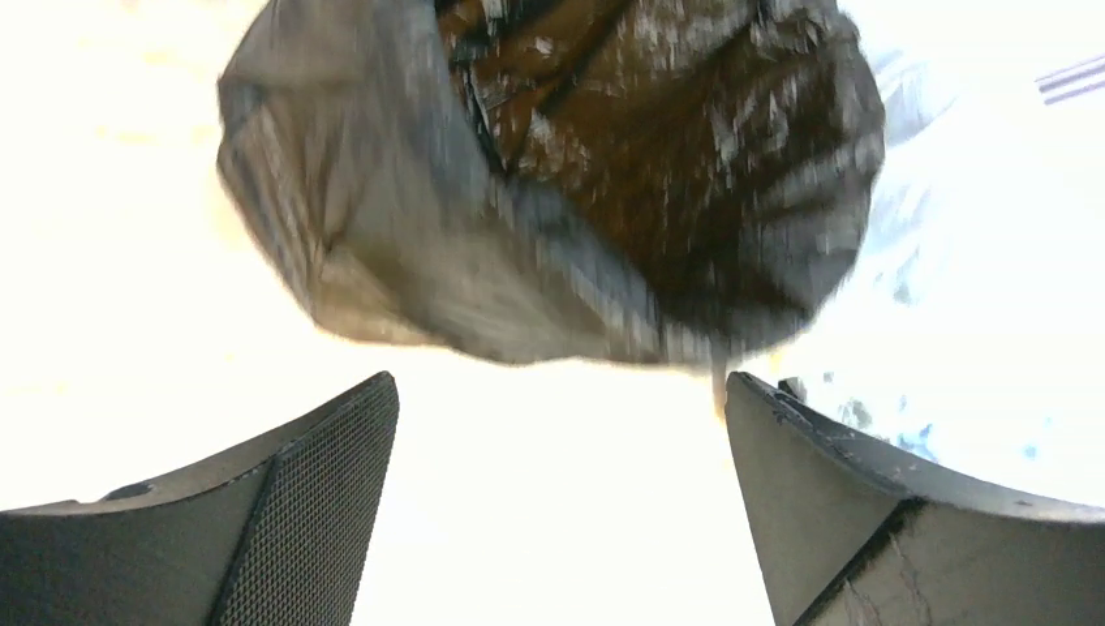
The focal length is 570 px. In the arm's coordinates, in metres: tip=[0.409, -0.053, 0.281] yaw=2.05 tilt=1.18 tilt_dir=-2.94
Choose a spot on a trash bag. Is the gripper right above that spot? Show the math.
Trash bag: at (512, 244)
Where the gripper would land: (335, 419)
Error right in the image ≈ -0.006 m, after correcting for the viewing angle (in raw pixels, the point is right of the landing spot)
Error up in the image ≈ 0.043 m
Image right, in the arm's axes = (cos(yaw), sin(yaw)) = (cos(2.05), sin(2.05)) = (-0.461, 0.887)
Image up, in the arm's axes = (-sin(yaw), cos(yaw)) = (-0.887, -0.461)
Move = error right × image right + error up × image up = -0.006 × (-0.461, 0.887) + 0.043 × (-0.887, -0.461) = (-0.035, -0.025) m
Goal = tip + move = (0.409, -0.053) + (-0.035, -0.025) = (0.374, -0.078) m
Length of the move = √((-0.035)² + (-0.025)²) = 0.043 m
Lined up (within 0.02 m)? 0.043 ≥ 0.02, so no
